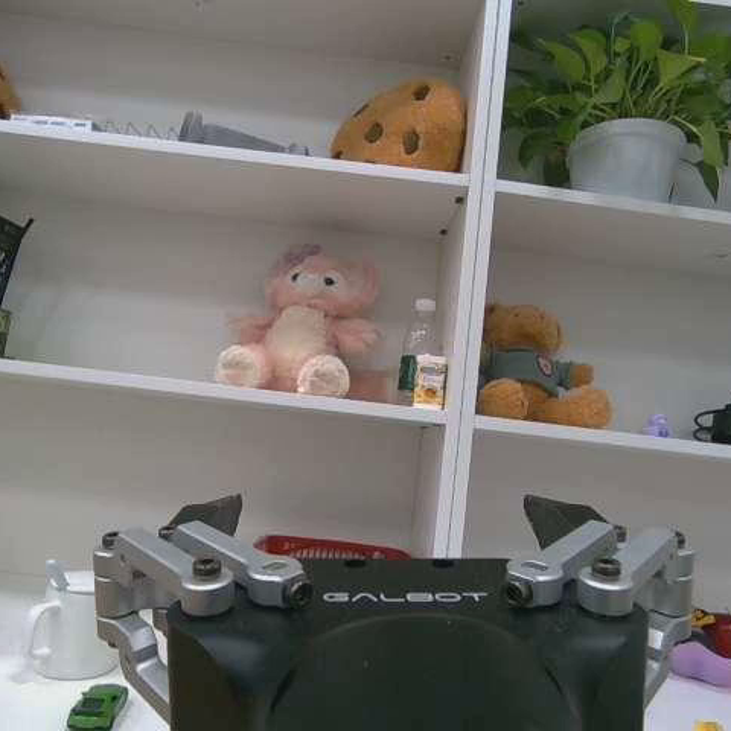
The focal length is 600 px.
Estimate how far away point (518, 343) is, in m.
0.987
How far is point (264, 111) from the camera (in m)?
1.112
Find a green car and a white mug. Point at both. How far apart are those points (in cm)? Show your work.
Green car: pixel (98, 705), depth ≈ 54.3 cm
White mug: pixel (70, 625), depth ≈ 63.4 cm
Gap in the image plane ≈ 7.7 cm
Depth gap = 63.4 − 54.3 = 9.1 cm
Total distance = √(gap in the image plane² + depth gap²) = √(7.7² + 9.1²) = 11.9 cm
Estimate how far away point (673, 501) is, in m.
1.059
